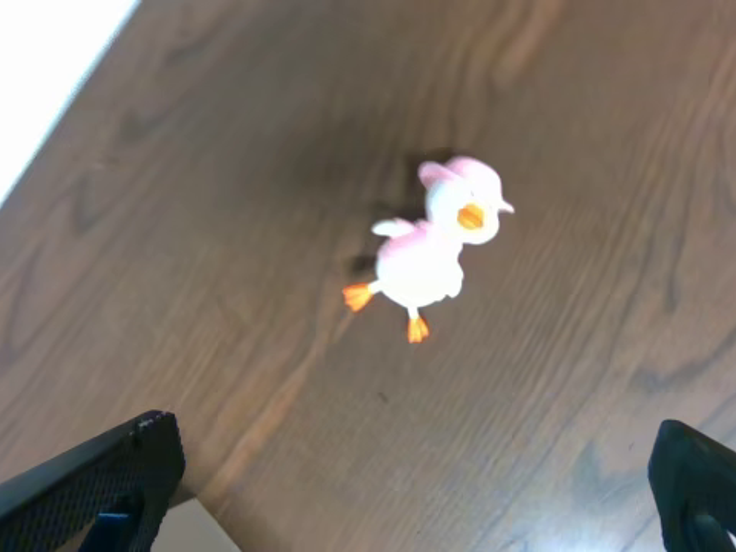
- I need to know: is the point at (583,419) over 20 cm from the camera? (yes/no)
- yes
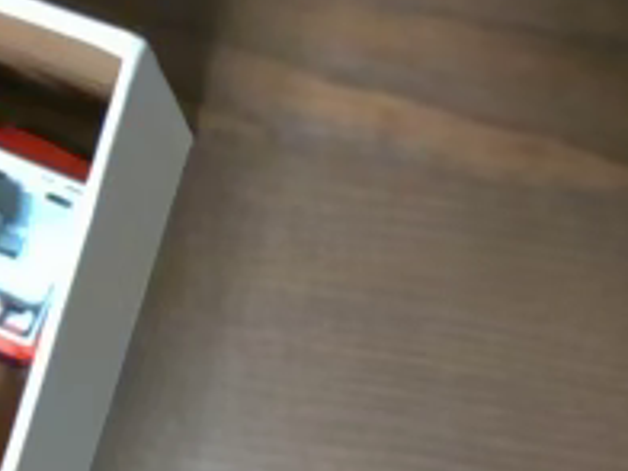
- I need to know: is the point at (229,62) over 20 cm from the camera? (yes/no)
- yes
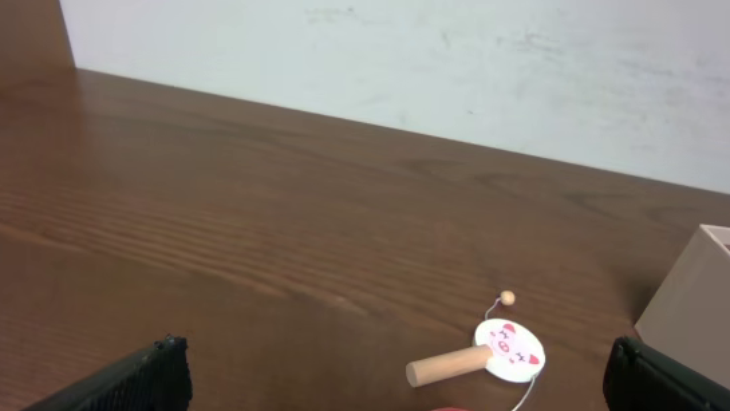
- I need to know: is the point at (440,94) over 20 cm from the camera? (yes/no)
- yes
